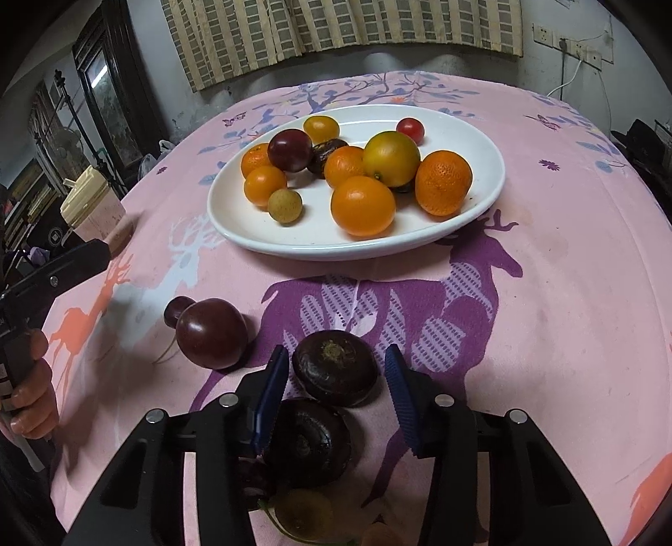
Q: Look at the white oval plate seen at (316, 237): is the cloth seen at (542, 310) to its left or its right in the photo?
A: Right
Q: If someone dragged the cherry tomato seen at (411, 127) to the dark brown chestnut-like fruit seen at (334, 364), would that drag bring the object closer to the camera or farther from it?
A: Closer
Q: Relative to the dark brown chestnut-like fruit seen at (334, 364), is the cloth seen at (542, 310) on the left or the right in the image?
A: Right
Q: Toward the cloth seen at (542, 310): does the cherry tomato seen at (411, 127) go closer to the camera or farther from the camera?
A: Closer
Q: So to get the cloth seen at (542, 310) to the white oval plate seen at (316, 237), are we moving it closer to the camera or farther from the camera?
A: Farther
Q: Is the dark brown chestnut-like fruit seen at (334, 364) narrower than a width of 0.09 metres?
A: Yes
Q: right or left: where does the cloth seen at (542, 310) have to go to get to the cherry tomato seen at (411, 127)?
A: Left
